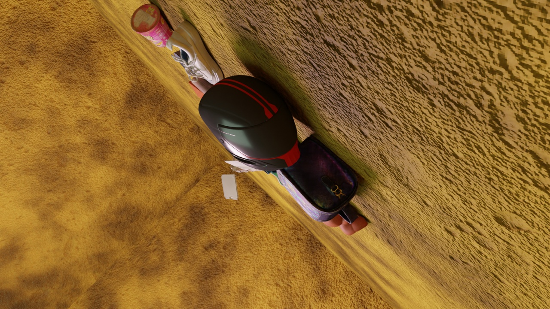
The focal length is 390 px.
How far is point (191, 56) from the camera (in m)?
1.058
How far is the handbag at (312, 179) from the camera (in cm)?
97.7
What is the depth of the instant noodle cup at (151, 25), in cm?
119.7
